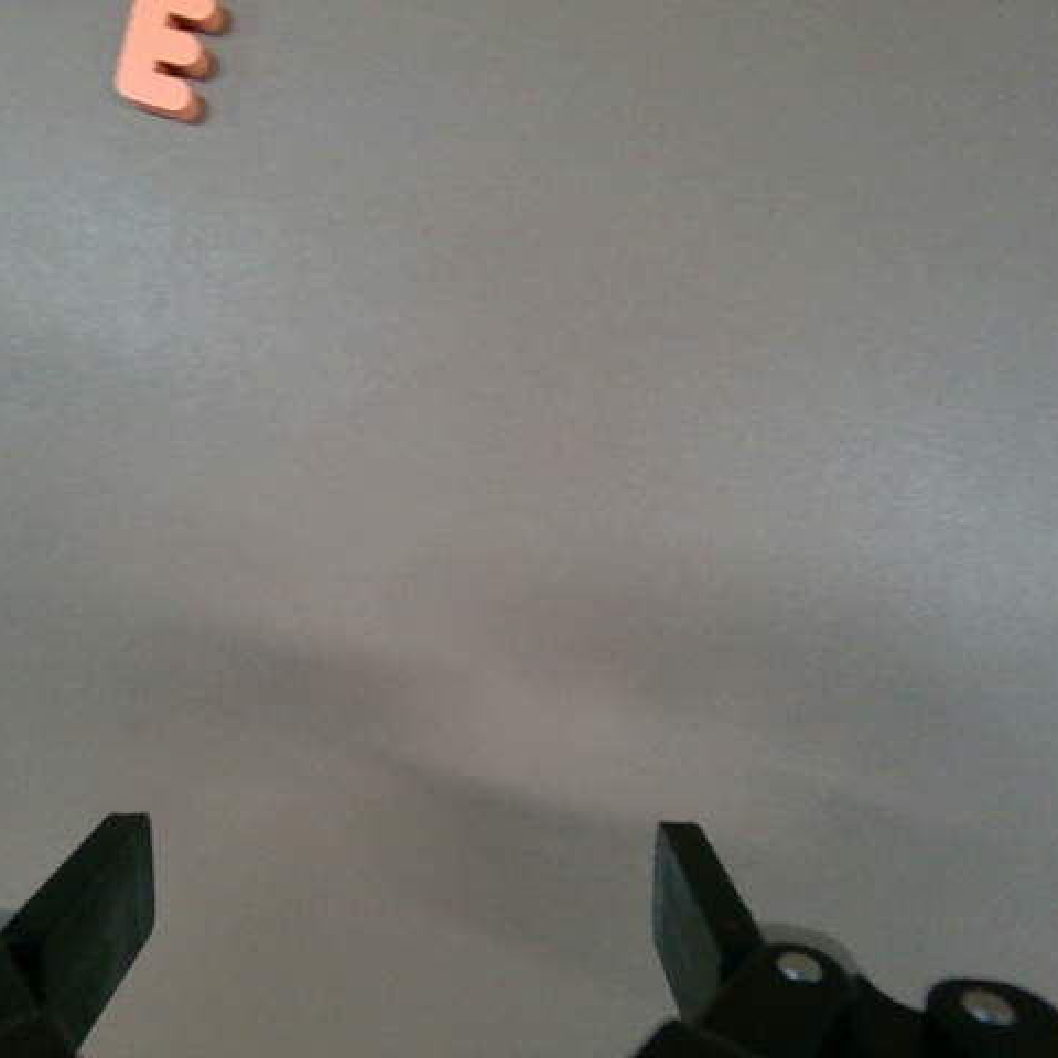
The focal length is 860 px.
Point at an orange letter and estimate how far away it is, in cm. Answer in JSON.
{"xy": [168, 58], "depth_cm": 21.9}
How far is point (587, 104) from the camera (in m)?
0.22
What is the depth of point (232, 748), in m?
0.24
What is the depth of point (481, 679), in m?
0.24
